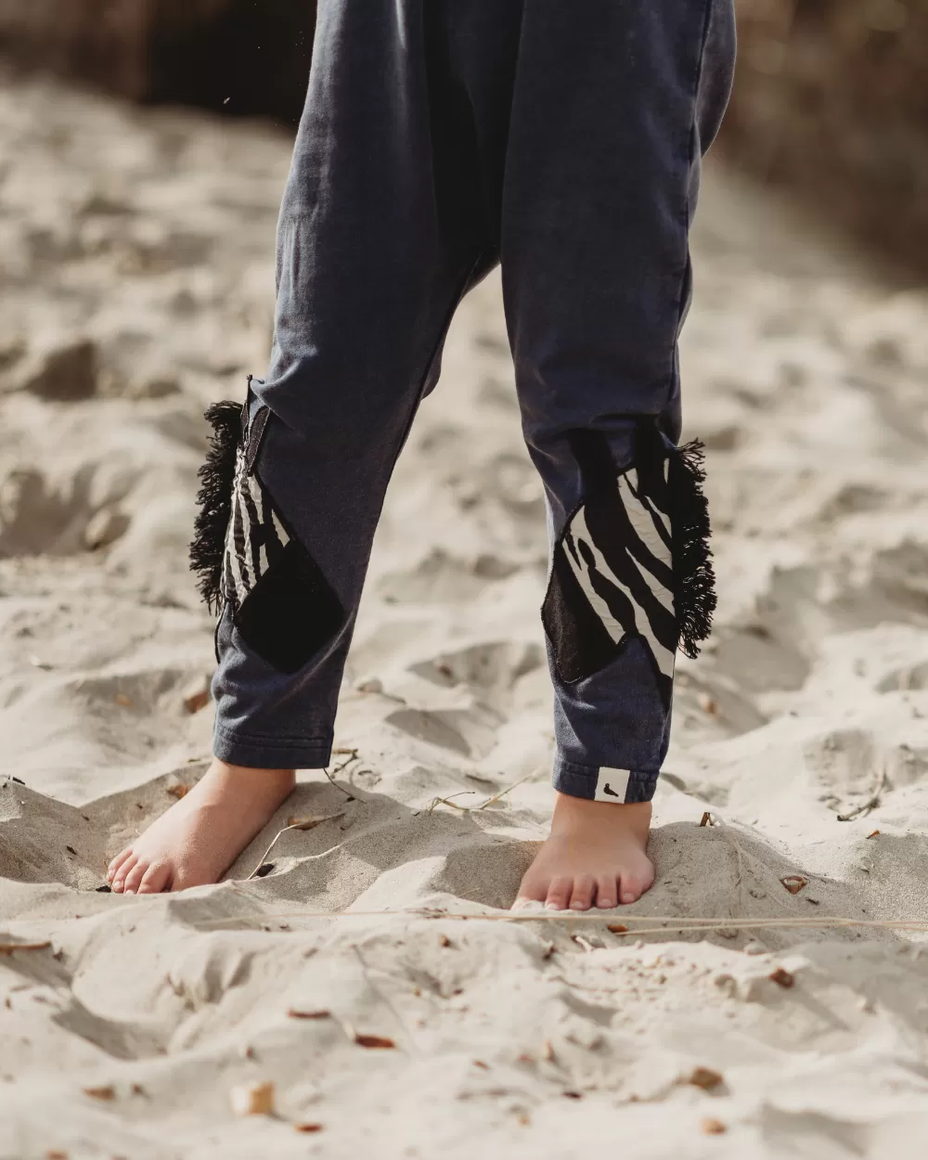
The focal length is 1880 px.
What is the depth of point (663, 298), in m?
1.056
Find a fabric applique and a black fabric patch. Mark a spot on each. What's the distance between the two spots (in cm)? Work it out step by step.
Fabric applique: pixel (258, 552), depth ≈ 112.7 cm
Black fabric patch: pixel (616, 566), depth ≈ 108.6 cm
Offset in the image plane ≈ 21.1 cm
Depth offset = 112.7 - 108.6 = 4.1 cm
Total distance = √(offset in the image plane² + depth offset²) = √(21.1² + 4.1²) = 21.5 cm
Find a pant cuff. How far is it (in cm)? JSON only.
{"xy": [270, 752], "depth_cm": 114.4}
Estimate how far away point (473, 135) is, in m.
1.066
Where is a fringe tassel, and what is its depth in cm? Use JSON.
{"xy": [690, 547], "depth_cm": 110.3}
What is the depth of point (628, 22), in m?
1.009
